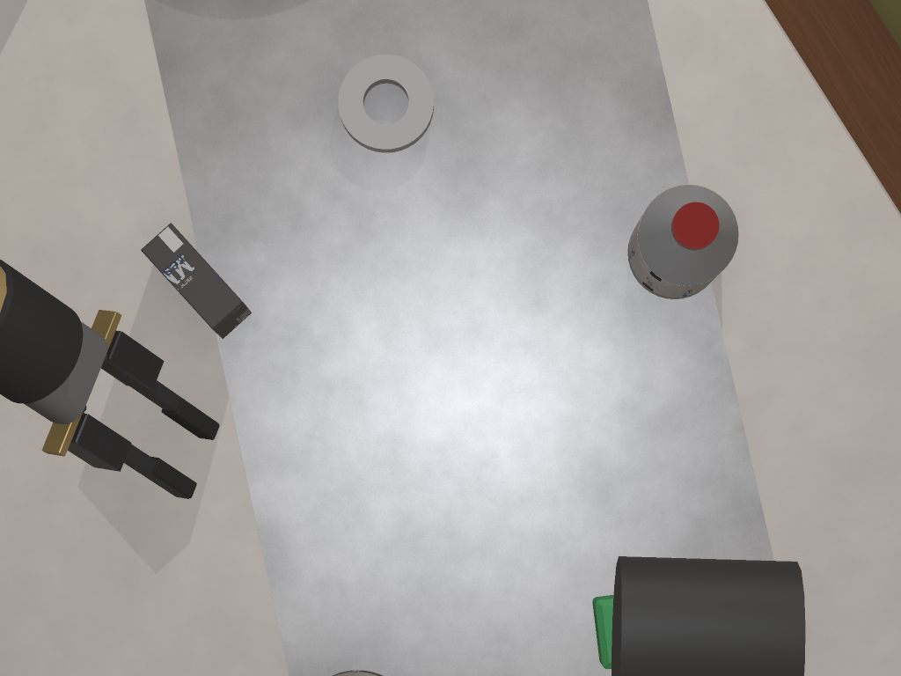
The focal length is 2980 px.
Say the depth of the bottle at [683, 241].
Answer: 6.3 ft
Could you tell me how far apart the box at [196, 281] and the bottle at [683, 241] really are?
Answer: 1.1 ft
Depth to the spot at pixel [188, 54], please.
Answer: 6.9 ft
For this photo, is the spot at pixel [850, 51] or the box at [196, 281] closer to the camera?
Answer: The box at [196, 281]
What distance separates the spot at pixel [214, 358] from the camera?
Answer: 6.9 ft
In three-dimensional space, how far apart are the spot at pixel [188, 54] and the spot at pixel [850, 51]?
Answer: 2.8 ft
